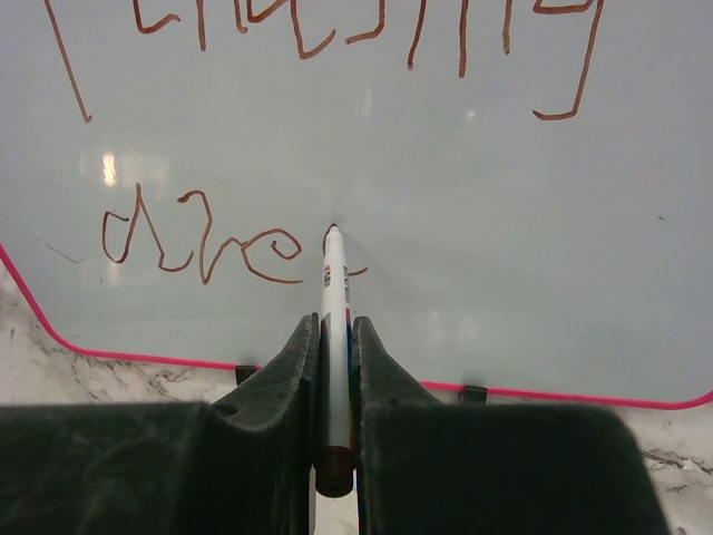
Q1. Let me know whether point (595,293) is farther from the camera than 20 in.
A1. no

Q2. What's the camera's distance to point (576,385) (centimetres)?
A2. 25.0 cm

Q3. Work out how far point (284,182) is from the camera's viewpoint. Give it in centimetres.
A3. 20.2 cm

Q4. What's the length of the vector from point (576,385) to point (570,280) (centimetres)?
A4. 7.7 cm

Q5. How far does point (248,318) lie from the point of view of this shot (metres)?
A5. 0.259 m

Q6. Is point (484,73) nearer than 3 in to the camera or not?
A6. no

